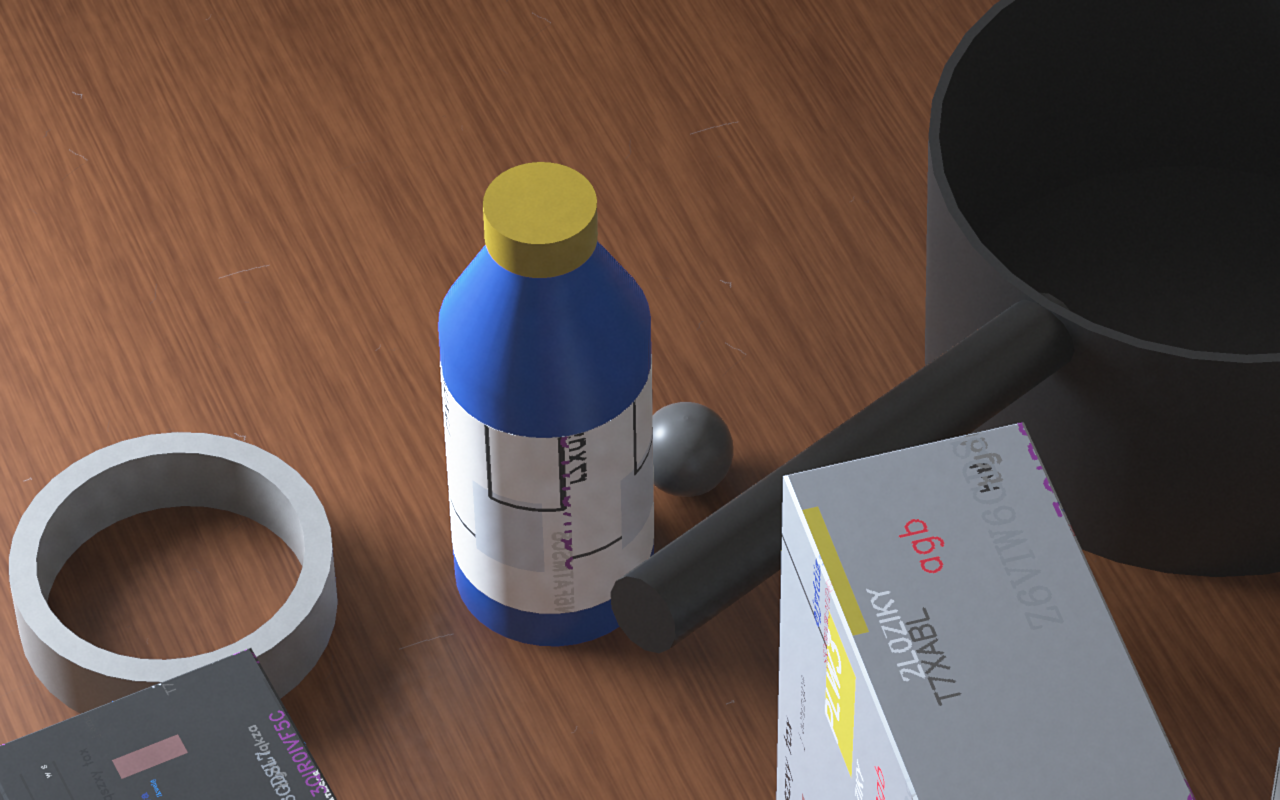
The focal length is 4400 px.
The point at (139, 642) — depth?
approx. 1.25 meters

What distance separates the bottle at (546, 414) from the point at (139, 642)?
approx. 0.16 meters

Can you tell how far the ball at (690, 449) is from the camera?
approx. 1.27 meters

